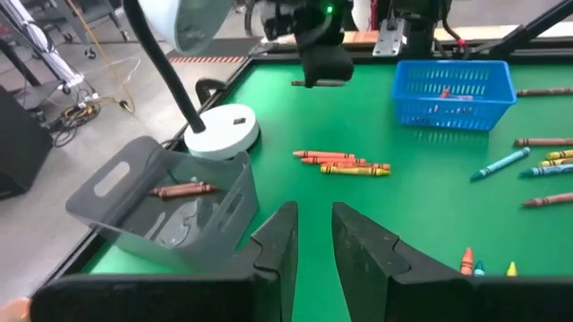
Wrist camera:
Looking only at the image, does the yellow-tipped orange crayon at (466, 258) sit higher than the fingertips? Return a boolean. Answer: false
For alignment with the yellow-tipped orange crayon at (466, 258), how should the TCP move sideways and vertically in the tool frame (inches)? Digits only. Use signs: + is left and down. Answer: [-6.5, 5.1]
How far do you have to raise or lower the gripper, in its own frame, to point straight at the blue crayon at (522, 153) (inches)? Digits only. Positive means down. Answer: 2.2
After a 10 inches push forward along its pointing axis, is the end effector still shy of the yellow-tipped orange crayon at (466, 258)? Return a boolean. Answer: false
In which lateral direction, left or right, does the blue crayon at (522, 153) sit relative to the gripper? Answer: right
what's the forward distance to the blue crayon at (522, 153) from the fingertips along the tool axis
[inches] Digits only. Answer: 9.8
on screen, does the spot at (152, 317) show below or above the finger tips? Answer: below
